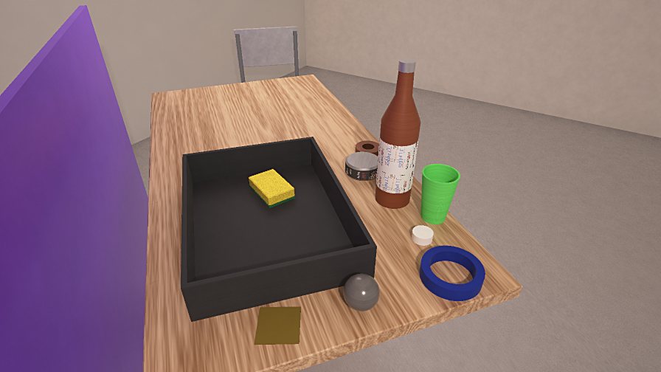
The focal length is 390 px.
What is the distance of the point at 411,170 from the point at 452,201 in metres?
1.748

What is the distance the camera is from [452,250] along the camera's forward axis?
0.697 meters

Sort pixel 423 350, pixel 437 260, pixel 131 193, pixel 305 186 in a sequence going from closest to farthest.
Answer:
pixel 437 260
pixel 305 186
pixel 131 193
pixel 423 350

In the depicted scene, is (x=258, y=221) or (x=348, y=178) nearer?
(x=258, y=221)

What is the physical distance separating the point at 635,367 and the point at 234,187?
1.703 m

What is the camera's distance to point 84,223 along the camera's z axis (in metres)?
0.785

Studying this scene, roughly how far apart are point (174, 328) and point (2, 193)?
0.289 m

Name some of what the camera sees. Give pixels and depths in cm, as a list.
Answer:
- tile (278, 325): 59.4 cm
- bottle (398, 142): 74.8 cm
- ball (361, 292): 58.6 cm

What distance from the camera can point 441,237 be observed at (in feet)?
2.499

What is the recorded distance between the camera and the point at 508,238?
2157 millimetres

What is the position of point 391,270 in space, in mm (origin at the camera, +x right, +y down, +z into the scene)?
(106, 148, 690)

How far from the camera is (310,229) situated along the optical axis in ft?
2.548

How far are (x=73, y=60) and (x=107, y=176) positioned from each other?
0.291m

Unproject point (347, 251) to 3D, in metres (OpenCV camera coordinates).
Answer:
(0.027, 0.103, 0.622)

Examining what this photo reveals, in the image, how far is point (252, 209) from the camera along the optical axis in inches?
32.65

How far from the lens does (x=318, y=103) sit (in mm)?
1307

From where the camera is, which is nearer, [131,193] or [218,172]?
[218,172]

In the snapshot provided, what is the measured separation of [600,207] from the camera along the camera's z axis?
239.5 cm
